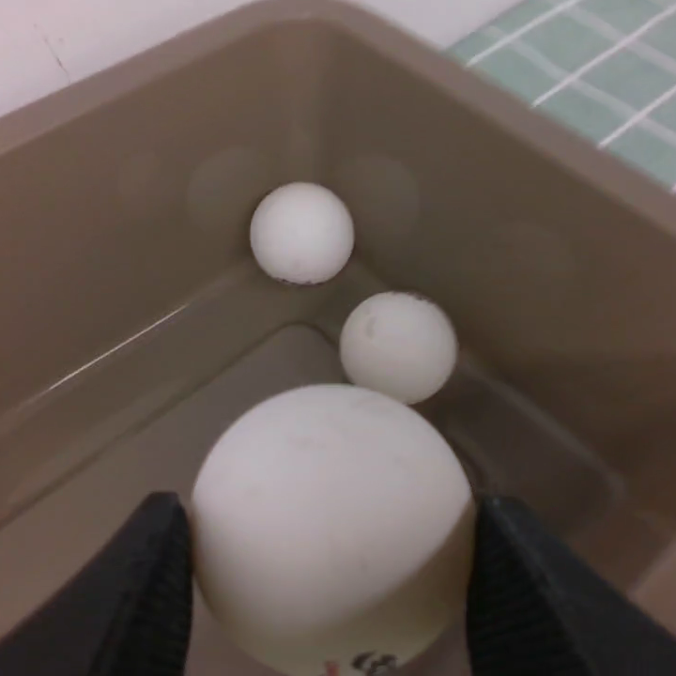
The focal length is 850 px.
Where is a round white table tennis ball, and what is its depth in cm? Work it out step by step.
Location: (333, 500)
Edge pixels: (193, 538), (472, 520)
Size in the image = √((472 - 193)² + (538 - 520)²) = 280 px
Physical size ≈ 3.7 cm
Distance from the camera = focal length · physical size / size in the image = 850 · 3.7 / 280 = 11.2 cm
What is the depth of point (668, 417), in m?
0.272
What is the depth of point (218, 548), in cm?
10.8
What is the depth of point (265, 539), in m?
0.105
